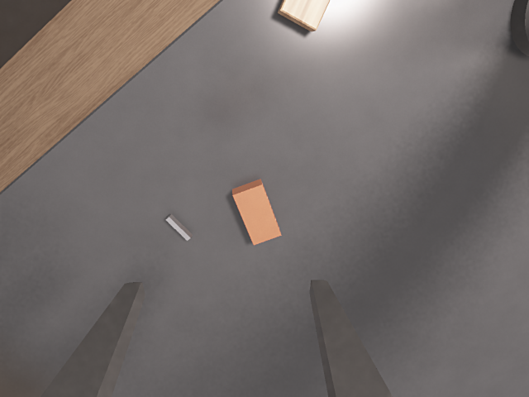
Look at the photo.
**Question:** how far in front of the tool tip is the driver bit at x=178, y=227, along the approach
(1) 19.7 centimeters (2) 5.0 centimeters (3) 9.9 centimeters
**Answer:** 1

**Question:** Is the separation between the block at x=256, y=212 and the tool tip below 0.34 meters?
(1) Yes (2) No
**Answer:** 1

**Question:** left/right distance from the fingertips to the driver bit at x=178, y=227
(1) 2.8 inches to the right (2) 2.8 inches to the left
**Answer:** 2

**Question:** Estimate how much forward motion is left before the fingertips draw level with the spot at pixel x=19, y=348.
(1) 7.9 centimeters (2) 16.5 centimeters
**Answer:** 2

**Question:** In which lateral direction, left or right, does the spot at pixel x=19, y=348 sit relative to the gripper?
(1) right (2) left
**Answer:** 2

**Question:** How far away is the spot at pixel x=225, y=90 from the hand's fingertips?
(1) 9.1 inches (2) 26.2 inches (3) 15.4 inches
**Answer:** 1

